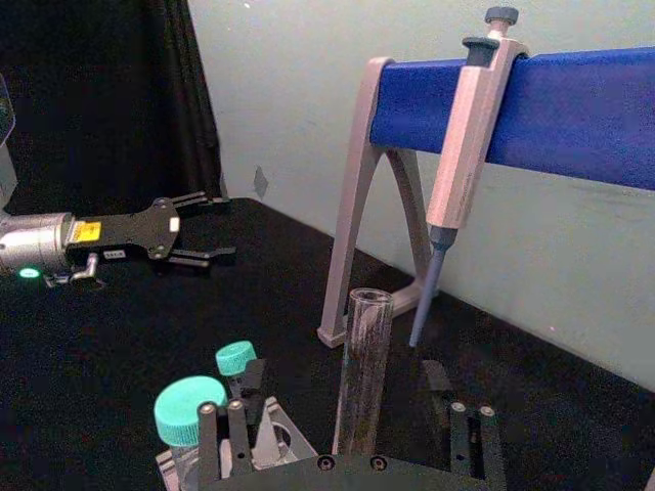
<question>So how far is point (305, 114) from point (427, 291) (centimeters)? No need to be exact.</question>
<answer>44 cm.</answer>
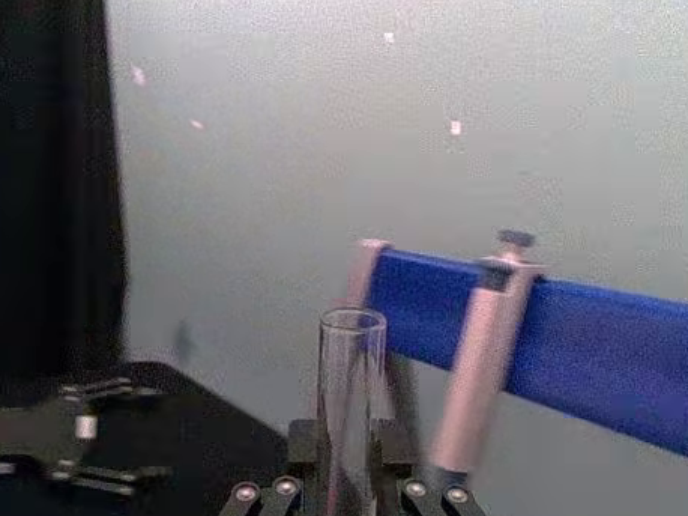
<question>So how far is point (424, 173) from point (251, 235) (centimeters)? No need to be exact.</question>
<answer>28 cm.</answer>
